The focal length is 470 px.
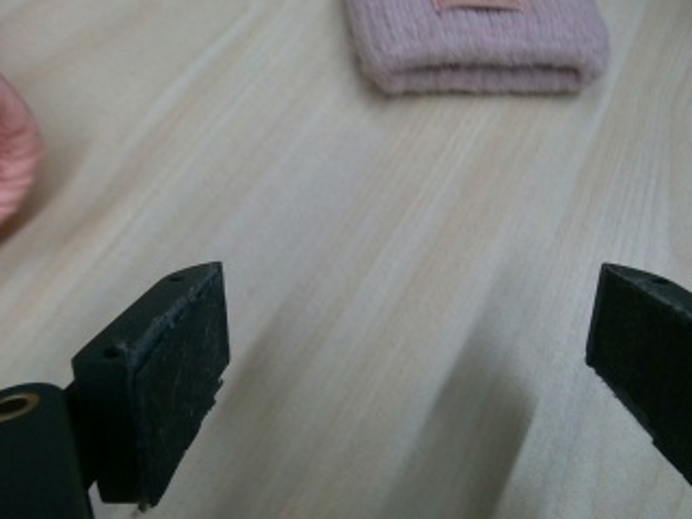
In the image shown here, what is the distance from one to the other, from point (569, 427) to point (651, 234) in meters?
0.07

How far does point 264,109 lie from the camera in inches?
5.73

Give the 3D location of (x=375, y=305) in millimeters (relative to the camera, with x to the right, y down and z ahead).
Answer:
(8, 12, 122)

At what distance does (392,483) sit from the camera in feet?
0.34

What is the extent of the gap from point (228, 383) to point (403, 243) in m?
0.06

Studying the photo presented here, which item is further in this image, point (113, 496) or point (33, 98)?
point (33, 98)

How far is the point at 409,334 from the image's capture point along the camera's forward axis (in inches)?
4.68

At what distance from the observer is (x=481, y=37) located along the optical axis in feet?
0.46

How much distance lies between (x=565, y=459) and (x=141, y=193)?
129 mm

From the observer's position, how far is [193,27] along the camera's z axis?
15.8cm

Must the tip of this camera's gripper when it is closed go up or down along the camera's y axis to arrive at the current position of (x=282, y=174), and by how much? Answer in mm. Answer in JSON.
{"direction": "up", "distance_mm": 32}

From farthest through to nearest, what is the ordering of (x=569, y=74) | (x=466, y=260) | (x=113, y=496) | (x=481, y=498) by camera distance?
(x=569, y=74) → (x=466, y=260) → (x=481, y=498) → (x=113, y=496)

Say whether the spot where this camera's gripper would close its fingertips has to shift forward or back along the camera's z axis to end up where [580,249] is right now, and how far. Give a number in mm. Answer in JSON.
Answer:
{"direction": "forward", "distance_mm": 18}

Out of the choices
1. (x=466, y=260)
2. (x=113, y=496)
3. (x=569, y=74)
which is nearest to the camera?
(x=113, y=496)

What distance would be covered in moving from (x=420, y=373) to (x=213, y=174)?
0.260 ft

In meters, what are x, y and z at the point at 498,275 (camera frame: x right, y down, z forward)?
(0.042, 0.004, 0.127)

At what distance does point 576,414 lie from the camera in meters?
0.11

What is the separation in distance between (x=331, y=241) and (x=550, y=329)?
6.3cm

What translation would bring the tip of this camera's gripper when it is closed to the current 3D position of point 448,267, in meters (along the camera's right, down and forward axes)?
(0.013, -0.005, 0.014)

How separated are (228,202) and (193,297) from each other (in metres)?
0.06

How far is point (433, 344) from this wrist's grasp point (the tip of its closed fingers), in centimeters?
1.7

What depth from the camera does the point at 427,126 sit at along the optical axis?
146 millimetres

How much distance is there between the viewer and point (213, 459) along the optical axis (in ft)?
0.35

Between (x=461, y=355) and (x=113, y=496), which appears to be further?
(x=461, y=355)

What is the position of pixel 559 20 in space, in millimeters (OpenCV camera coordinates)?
(69, -77, 147)

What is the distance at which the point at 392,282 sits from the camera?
4.90 inches

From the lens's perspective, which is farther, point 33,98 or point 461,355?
point 33,98
